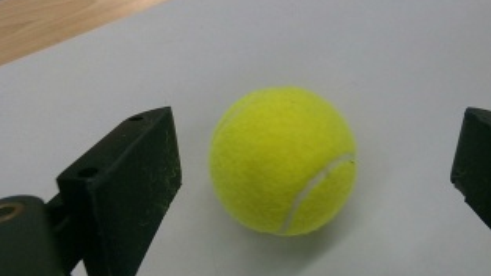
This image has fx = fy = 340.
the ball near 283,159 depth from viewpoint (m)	0.124
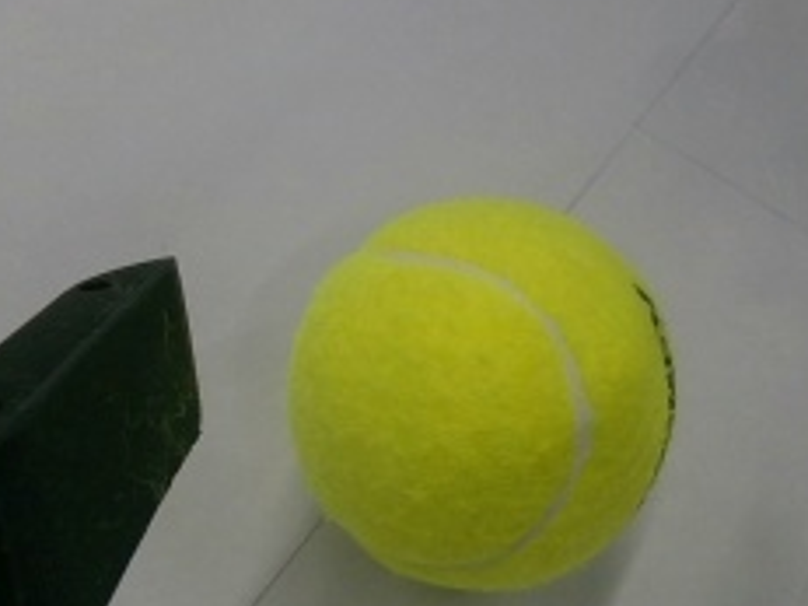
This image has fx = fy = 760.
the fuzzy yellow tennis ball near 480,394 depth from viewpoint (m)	0.102
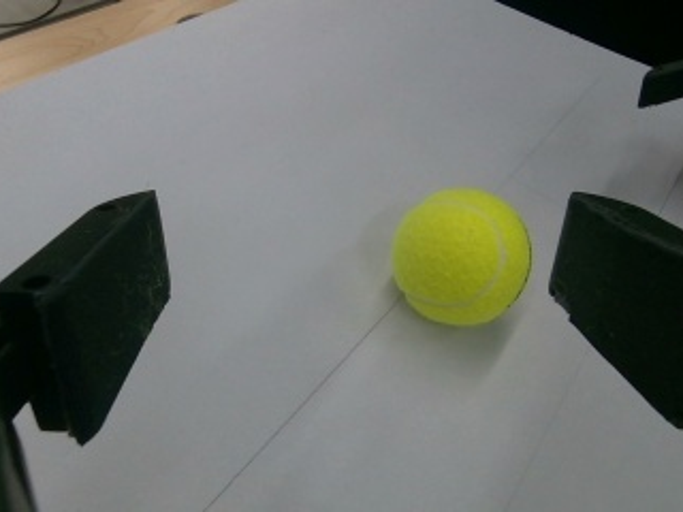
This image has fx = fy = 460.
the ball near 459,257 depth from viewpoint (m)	0.196
